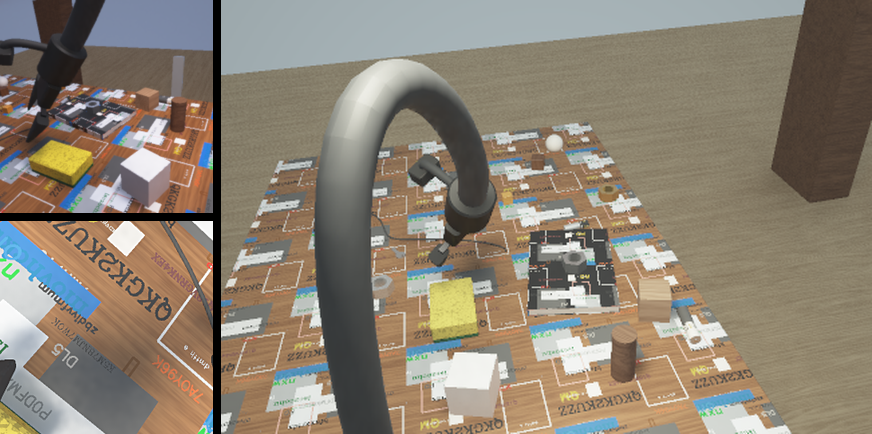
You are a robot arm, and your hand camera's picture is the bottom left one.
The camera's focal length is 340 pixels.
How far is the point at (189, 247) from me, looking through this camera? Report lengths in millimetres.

250 millimetres.

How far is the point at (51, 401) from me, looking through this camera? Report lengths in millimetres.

216 millimetres.

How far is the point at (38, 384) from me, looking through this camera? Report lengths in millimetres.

215 millimetres.

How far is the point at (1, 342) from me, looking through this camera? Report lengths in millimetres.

213 millimetres.

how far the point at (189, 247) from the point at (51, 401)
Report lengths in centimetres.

14.5 centimetres.

